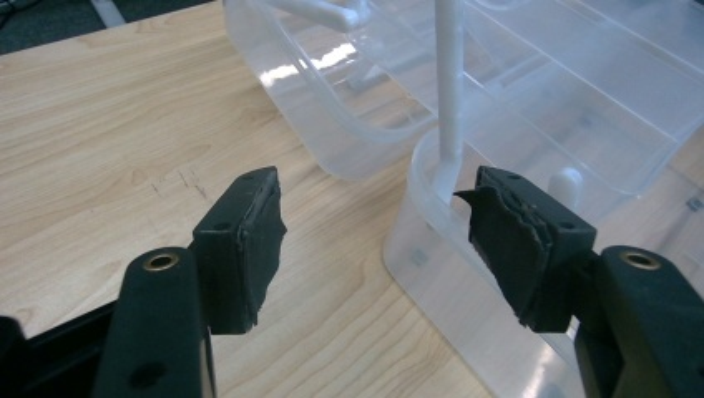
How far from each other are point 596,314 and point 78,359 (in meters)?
0.098

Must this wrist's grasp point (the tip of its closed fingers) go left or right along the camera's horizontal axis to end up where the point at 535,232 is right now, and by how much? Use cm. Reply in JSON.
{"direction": "right", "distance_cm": 3.1}

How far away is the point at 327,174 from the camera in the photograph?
0.296 m

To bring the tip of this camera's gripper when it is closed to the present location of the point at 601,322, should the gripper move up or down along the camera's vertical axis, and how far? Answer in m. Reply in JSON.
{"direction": "down", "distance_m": 0.022}

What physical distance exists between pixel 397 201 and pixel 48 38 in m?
1.558

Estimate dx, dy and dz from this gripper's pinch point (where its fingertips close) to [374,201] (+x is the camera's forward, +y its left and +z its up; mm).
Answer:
(176, -8, 0)

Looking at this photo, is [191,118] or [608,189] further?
[191,118]

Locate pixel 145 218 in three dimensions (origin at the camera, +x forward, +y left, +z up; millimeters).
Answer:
(254, 147, -13)

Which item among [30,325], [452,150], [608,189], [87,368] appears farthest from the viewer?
[30,325]

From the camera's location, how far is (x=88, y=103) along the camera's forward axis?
0.303 meters

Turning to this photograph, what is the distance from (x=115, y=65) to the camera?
33.0cm

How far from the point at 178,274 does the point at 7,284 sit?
9.33 inches

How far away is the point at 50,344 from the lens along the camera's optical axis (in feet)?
0.208

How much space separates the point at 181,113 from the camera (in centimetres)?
31.0

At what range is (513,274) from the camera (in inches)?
3.48

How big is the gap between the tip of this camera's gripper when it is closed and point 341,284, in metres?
0.148

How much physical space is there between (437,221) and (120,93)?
30.0 centimetres

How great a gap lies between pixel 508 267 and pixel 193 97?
1.030 feet

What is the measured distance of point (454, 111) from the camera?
0.155 meters

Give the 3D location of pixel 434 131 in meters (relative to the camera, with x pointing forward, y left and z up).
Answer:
(0.188, -0.043, 0.035)

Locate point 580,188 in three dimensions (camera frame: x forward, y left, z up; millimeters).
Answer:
(127, -81, 4)

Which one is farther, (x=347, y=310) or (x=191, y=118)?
(x=191, y=118)

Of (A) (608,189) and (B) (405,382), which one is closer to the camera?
(A) (608,189)

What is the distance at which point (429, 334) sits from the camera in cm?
23.7

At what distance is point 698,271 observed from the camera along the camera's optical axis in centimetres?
29.3

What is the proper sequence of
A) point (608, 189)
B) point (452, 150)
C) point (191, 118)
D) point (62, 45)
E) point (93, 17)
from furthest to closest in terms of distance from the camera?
1. point (93, 17)
2. point (62, 45)
3. point (191, 118)
4. point (452, 150)
5. point (608, 189)

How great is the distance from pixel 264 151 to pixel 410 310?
0.559ft
